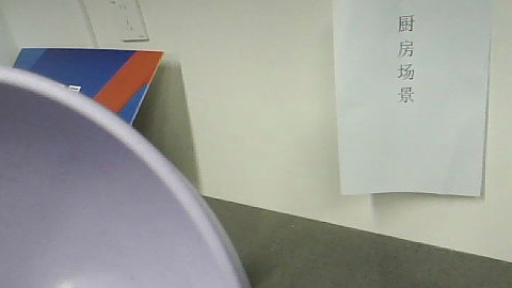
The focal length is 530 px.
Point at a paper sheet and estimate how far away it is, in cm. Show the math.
Position in the image: (411, 50)
Edges: (336, 91), (486, 91)
Span in pixels = 486 - 336 = 150 px
True span ≈ 20.7 cm
Distance from the camera = focal length · true span / span in pixels = 530 · 20.7 / 150 = 73.1 cm
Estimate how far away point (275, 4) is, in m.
0.865
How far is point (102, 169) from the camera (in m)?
0.150
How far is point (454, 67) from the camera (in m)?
0.736
